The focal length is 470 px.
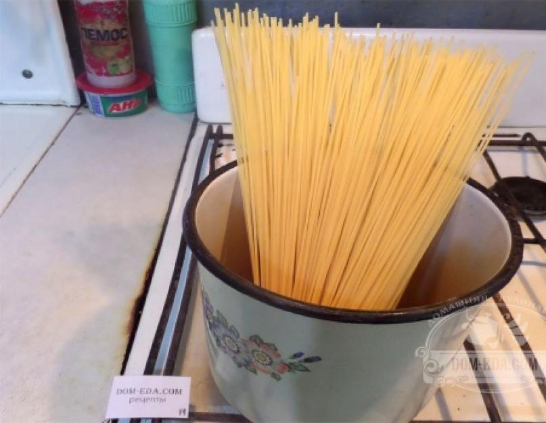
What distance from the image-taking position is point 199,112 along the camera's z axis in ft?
2.20

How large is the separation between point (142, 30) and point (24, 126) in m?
0.22

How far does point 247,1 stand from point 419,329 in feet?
1.83

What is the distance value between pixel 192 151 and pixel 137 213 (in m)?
0.14

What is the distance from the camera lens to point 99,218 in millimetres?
505

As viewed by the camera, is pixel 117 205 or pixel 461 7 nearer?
pixel 117 205

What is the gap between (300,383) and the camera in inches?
10.3

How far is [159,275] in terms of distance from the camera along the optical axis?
0.43m

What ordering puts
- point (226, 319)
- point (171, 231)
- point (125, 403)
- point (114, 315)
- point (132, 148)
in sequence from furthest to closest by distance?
1. point (132, 148)
2. point (171, 231)
3. point (114, 315)
4. point (125, 403)
5. point (226, 319)

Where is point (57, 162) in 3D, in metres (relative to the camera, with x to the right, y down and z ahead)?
(-0.27, -0.06, 0.60)

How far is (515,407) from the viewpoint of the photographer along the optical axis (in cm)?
34

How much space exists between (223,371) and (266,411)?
0.04 meters

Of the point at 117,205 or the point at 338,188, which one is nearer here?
the point at 338,188

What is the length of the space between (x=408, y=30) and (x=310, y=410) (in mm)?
518

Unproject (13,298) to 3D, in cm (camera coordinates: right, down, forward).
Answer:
(-23, 8, 41)

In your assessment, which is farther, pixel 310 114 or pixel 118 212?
pixel 118 212

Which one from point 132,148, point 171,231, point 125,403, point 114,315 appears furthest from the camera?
point 132,148

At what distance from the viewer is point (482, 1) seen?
2.09 ft

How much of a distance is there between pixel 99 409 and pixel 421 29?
57 cm

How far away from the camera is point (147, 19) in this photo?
64 cm

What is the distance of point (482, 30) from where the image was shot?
620mm

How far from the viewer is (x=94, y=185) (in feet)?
1.83

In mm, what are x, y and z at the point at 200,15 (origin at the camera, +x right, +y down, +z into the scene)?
(-103, -278, 671)
